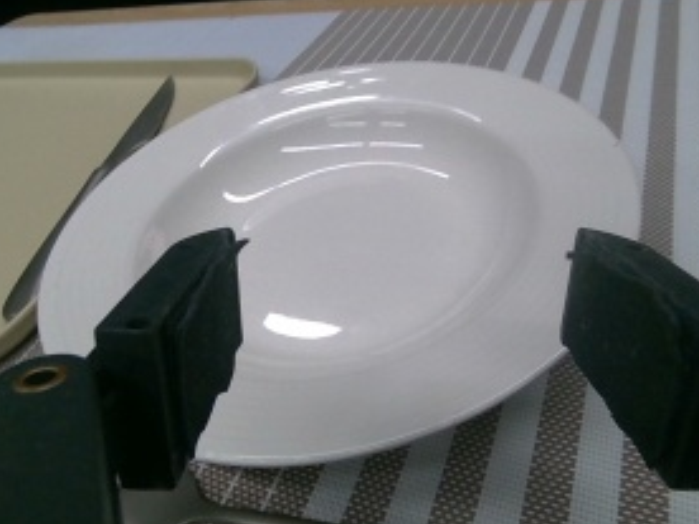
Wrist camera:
I want to know how far the plate near [393, 203] is from the camera. [centimeters]
Answer:
about 24.0 centimetres
What distance is the spot at [690, 279] from the camera at (centimeters)?
Answer:
about 7.8 centimetres
Depth to the spot at [173, 403], please. [centimeters]
Answer:
about 7.3 centimetres
Work out which of the spot at [54, 183] and the spot at [507, 180] is closer to the camera.
Answer:
the spot at [507, 180]
What is the distance between the plate near [393, 203] and the spot at [642, 282], measured point to point (centimeters)?
Answer:
about 16.7 centimetres
